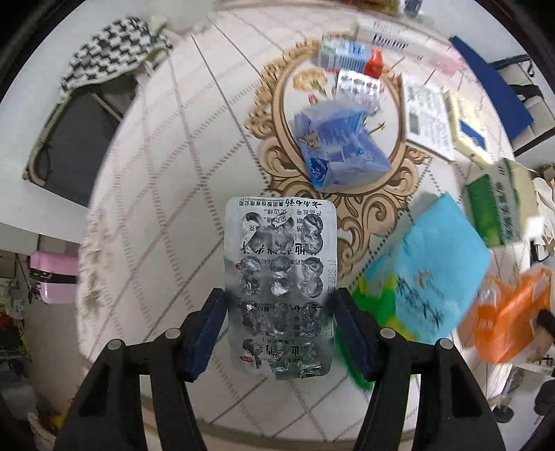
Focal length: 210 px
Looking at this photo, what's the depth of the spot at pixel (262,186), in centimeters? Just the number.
19.3
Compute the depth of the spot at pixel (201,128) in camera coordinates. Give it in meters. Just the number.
0.211
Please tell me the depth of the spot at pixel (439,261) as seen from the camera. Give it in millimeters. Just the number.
138
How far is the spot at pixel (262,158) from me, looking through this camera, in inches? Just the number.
7.8
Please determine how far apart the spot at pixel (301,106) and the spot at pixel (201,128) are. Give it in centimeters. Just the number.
11.7
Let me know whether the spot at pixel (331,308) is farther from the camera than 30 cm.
no
